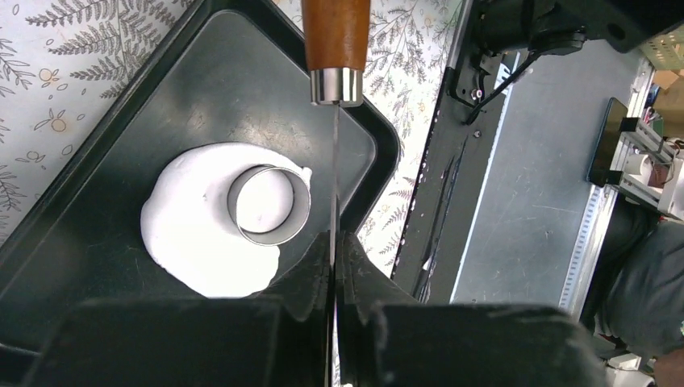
**The spot at pixel [431, 26] is how far from the camera (cm)? Answer in JSON.**
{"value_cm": 40}

**Could you check if the spot at pixel [499, 190] is closer to the camera than 100 cm? Answer in JSON.**
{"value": true}

**I want to know how far the spot at pixel [195, 110] is from the camera. Use cm. Answer in JSON.**
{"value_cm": 29}

**What distance is the spot at pixel [629, 101] from the camera at (cm)? Answer in JSON.**
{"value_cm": 70}

**between the spot at pixel [32, 167] and the spot at pixel [307, 25] which is further from camera
Answer in JSON.**
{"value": "spot at pixel [32, 167]"}

**Depth of the spot at pixel [433, 157] from the viewer (cm)? Answer in JSON.**
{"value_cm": 44}

**How far from the spot at pixel [433, 157] is the spot at pixel [499, 190] (cm)? Answer in JSON.**
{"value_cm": 15}

